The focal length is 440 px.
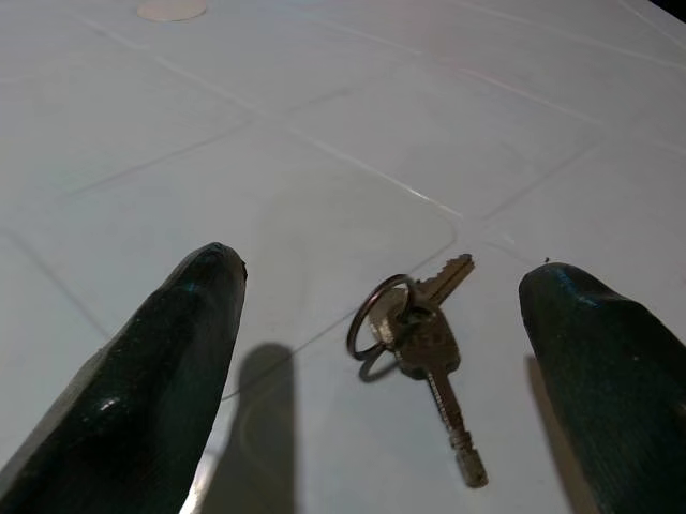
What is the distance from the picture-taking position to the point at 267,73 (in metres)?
0.233

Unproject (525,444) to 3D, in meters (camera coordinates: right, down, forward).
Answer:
(0.045, 0.046, 0.105)

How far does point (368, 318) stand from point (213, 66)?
179 millimetres

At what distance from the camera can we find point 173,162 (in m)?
0.175

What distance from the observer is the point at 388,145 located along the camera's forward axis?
0.632 feet

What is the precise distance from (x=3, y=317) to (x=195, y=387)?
0.089 metres

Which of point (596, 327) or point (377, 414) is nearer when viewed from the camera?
point (596, 327)

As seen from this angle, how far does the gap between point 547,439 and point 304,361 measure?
0.064 meters

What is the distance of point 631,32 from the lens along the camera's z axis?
12.61 inches

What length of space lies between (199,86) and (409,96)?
0.354 feet

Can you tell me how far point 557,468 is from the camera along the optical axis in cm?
10.2

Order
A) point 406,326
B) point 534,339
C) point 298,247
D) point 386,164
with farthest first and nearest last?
point 386,164 → point 298,247 → point 406,326 → point 534,339

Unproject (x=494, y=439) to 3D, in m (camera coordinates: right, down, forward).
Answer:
(0.038, 0.045, 0.106)

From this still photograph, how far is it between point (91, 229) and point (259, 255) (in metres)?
0.059

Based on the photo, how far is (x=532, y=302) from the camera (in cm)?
9.5

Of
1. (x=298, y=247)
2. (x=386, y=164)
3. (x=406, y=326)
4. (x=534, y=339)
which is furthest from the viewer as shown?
(x=386, y=164)

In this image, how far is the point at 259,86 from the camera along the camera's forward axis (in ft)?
0.729

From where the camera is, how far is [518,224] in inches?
6.35

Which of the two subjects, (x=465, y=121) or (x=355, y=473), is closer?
(x=355, y=473)

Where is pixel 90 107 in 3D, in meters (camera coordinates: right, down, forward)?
(-0.116, -0.069, 0.199)

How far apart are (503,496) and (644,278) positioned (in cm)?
9.4

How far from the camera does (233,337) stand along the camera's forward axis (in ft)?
0.317
